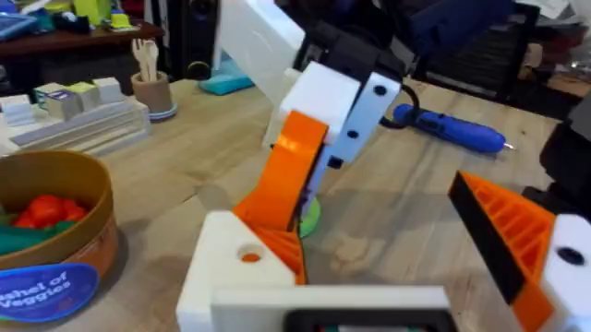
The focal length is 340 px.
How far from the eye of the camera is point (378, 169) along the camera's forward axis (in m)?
0.539

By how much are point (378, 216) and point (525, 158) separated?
0.373 metres

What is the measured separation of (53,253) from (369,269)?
0.954 ft

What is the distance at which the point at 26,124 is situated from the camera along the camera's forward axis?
1.437 feet

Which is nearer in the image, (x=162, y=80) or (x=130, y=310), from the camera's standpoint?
(x=130, y=310)

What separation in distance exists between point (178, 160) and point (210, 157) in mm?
46

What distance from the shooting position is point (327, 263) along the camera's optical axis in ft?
1.214

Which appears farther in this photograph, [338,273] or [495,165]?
[495,165]

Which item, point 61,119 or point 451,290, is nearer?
point 451,290

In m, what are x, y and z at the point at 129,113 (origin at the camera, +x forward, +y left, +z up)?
(0.517, 0.251, 0.085)

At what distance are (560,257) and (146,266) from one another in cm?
34.0

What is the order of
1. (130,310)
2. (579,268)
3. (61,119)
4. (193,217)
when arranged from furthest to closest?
(61,119) → (193,217) → (130,310) → (579,268)

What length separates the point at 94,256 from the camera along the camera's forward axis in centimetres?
27.8

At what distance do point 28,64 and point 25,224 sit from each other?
1.272m

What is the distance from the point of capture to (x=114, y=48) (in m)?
2.883

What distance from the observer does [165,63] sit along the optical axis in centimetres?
249.1

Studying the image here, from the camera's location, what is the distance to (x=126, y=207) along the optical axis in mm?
407

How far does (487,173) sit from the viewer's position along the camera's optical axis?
561 mm

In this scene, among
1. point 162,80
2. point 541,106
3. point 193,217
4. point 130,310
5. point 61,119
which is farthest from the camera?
point 541,106

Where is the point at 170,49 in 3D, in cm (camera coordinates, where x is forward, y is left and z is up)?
(234.5, 85.5, 83.8)

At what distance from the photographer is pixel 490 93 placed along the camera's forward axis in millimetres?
1574

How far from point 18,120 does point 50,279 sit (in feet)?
0.950

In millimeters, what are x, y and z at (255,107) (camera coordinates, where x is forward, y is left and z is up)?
(679, 76, 125)
